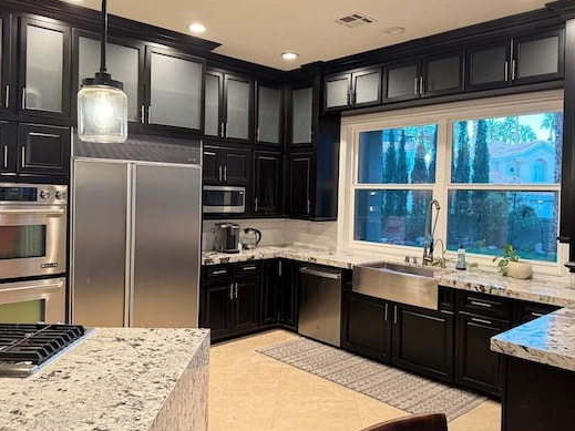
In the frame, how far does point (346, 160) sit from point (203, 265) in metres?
1.97

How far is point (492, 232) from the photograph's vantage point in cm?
397

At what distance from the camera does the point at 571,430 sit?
1807 mm

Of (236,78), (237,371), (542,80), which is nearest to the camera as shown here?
(542,80)

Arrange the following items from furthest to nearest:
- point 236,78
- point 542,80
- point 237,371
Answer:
point 236,78
point 237,371
point 542,80

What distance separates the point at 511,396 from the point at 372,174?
3230 millimetres

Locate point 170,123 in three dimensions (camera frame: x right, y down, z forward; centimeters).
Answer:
(-104, -82, 410)

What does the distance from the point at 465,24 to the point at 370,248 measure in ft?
7.70

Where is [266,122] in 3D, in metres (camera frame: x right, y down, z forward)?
(-0.23, -1.04, 5.09)

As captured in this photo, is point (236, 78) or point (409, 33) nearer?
point (409, 33)

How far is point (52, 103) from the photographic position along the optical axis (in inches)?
135

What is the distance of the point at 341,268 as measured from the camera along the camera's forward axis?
14.1 feet

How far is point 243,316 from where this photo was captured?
468 cm

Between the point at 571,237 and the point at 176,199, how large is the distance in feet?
10.7

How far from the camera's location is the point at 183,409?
5.23 ft

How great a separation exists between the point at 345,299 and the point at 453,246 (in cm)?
112

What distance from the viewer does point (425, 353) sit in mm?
3683

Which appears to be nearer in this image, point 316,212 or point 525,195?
point 525,195

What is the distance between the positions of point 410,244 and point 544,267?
126 cm

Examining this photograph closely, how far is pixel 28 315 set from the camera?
3.38 metres

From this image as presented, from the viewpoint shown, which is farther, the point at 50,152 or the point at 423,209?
the point at 423,209

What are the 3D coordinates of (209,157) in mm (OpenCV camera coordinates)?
(-774, -579, 4610)

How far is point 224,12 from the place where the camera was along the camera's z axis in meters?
3.42
